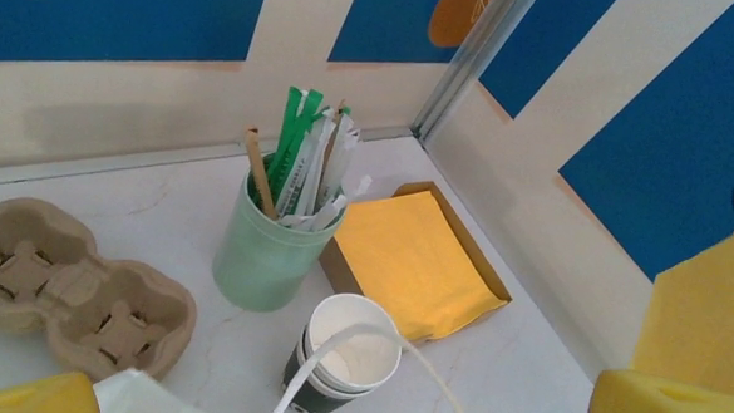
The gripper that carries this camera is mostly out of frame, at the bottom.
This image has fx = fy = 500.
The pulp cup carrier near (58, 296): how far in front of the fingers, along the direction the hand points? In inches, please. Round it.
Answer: 11 in in the pointing direction.
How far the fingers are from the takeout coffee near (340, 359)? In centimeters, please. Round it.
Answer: I estimate 33 cm.
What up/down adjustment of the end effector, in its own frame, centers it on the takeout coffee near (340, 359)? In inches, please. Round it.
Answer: The up/down move of the end effector in its own frame that lines it up with the takeout coffee near (340, 359) is 9 in down.
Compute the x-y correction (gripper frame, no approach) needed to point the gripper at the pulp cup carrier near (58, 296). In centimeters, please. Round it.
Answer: It's 23 cm left and 17 cm down in the gripper's frame.
